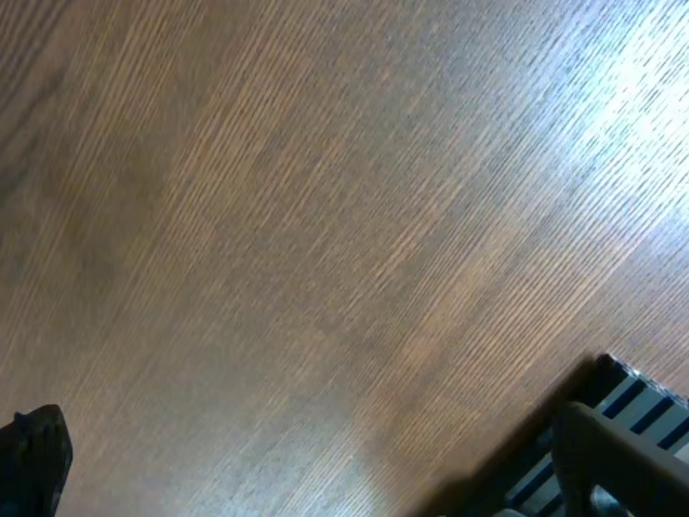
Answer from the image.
The depth of the point at 565,43 is 22.4 cm.
Of the point at 586,117 and the point at 645,470, the one sitting further away is the point at 586,117.
Taking depth into account, the point at 586,117 and the point at 540,37 are 4.4 cm apart.
